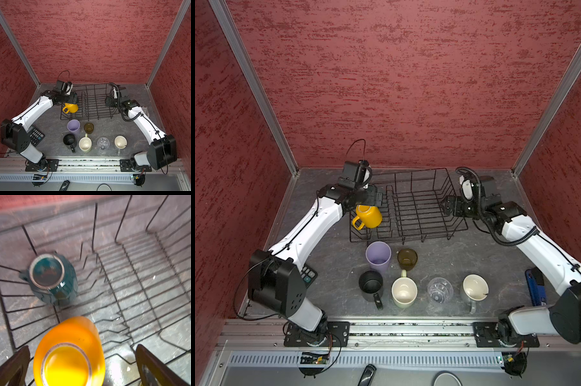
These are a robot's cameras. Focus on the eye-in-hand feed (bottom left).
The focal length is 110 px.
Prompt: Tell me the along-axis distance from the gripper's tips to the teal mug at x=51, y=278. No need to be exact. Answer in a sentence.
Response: Along the gripper's pointing direction, the teal mug at x=51, y=278 lies ahead of the fingertips by 0.07 meters.

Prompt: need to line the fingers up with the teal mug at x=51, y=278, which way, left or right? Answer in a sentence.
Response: To grasp the teal mug at x=51, y=278, the jaws have to slide left.

